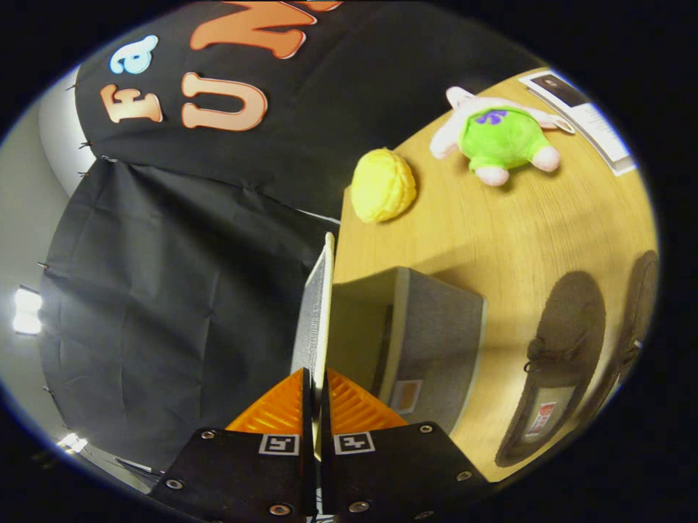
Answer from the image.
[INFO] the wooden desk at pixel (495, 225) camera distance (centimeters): 29.9
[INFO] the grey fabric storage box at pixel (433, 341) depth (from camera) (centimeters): 19.7
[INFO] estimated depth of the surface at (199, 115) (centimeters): 55.7
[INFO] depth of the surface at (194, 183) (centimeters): 87.4
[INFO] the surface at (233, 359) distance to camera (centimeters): 77.3
